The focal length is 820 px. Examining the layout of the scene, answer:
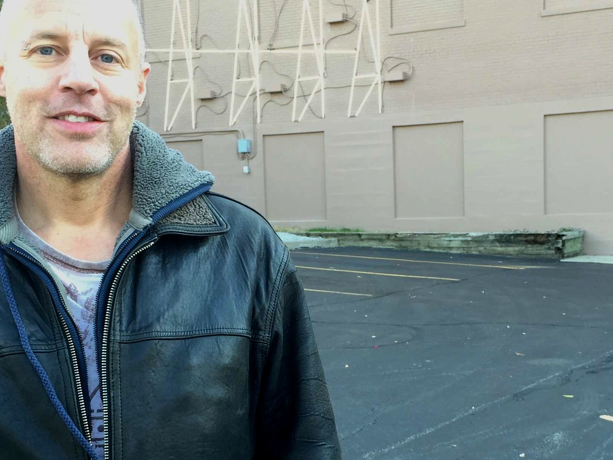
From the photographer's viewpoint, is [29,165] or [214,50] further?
[214,50]

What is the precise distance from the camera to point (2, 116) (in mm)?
18673

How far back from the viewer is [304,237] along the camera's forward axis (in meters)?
20.5

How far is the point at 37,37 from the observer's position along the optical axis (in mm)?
1772

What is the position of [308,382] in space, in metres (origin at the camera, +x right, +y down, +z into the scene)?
(0.00, 0.36, 1.94)

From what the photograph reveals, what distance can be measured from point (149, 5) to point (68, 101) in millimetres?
21728

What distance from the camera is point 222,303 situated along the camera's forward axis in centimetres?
179

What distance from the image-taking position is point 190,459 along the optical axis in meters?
1.71

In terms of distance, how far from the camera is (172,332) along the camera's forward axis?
173cm

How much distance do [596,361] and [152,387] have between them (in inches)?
270

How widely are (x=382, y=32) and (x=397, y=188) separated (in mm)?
3871

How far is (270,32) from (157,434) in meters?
20.5

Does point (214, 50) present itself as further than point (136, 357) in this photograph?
Yes

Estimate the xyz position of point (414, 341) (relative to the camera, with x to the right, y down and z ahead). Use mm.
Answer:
(1136, 1170, 8741)

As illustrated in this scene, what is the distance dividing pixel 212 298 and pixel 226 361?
0.45ft

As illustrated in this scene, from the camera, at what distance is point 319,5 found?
20.8 m

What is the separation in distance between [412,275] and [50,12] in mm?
12703

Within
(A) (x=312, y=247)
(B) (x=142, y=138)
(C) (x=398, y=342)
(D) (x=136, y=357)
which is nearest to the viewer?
(D) (x=136, y=357)

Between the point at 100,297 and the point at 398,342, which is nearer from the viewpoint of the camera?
the point at 100,297

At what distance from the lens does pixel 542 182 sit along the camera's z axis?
18853 millimetres

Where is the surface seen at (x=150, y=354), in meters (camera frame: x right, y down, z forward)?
(-0.32, 0.26, 1.70)

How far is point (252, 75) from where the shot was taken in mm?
21855

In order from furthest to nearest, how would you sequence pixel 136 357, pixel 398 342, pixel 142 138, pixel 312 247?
1. pixel 312 247
2. pixel 398 342
3. pixel 142 138
4. pixel 136 357
